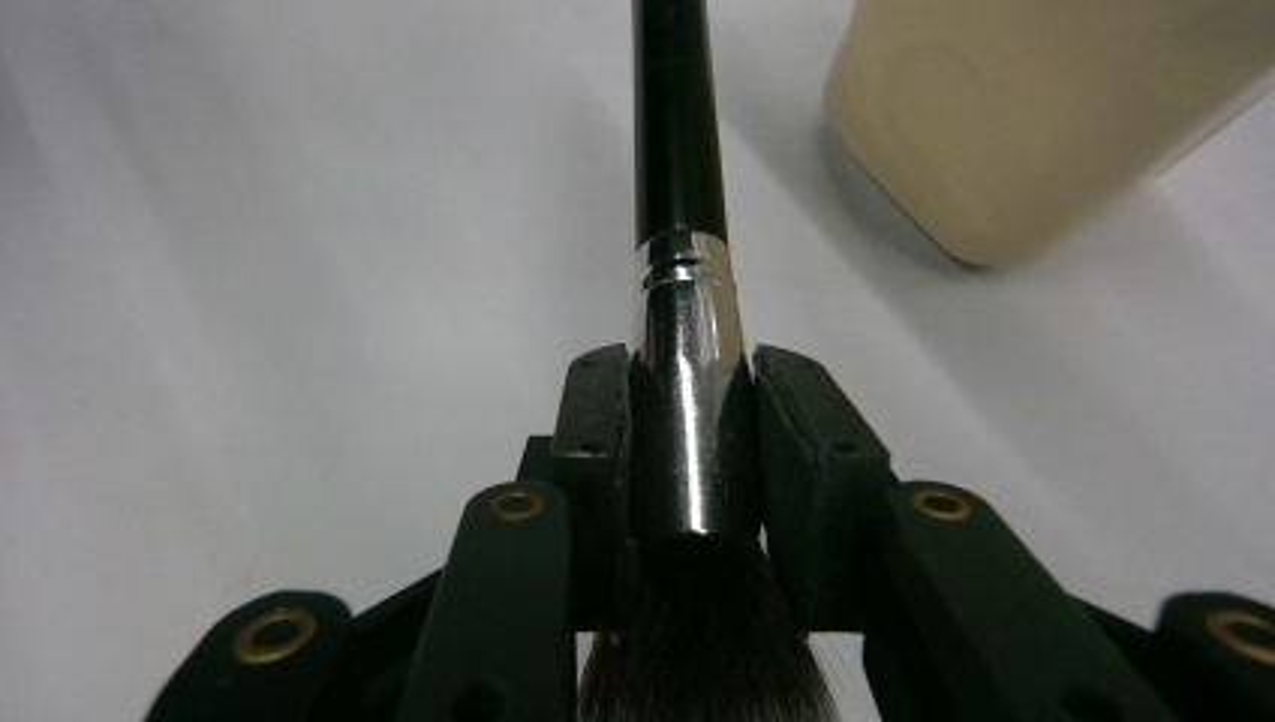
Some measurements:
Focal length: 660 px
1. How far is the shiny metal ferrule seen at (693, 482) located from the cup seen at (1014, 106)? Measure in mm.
Straight line: 115 millimeters.
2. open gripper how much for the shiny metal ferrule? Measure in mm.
I'd estimate 16 millimeters.
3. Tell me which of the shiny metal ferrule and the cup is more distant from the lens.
The cup is the more distant one.
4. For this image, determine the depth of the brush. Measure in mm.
Around 70 millimeters.
